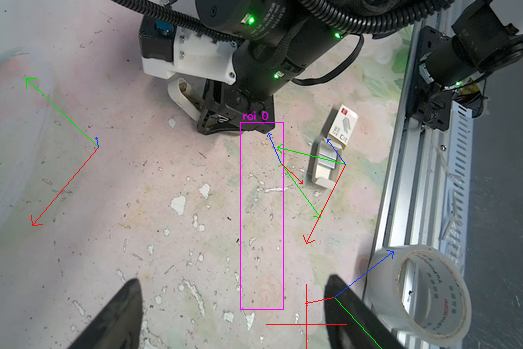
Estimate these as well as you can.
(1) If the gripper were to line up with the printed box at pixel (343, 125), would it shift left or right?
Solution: Right.
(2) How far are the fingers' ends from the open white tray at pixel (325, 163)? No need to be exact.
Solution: About 12 inches.
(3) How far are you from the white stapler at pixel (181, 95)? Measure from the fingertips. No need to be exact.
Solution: About 9 inches.
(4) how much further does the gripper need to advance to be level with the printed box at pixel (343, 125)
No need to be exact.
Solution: About 11 inches.
